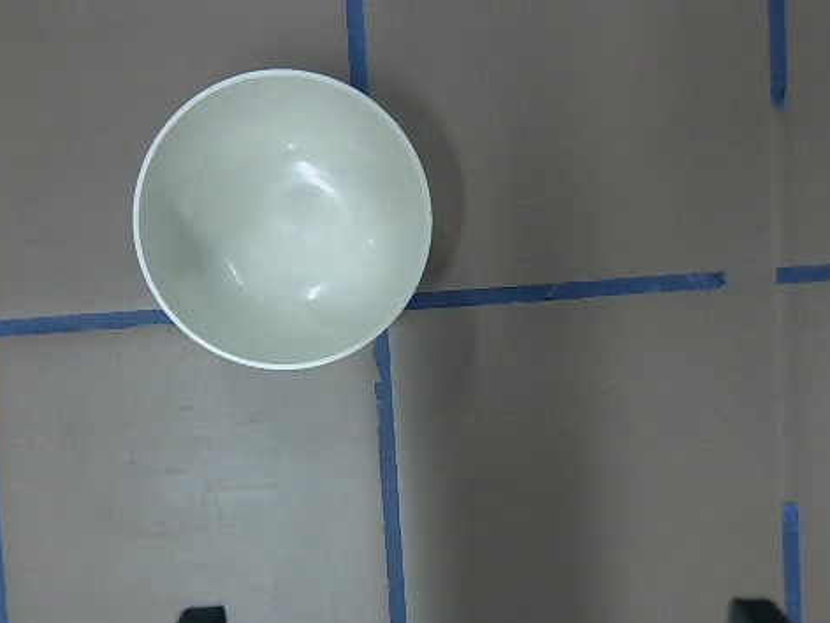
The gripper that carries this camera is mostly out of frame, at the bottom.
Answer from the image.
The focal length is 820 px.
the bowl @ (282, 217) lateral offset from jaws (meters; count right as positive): -0.089
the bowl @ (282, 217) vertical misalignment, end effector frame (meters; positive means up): 0.085
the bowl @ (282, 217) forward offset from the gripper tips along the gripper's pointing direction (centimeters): 32.5
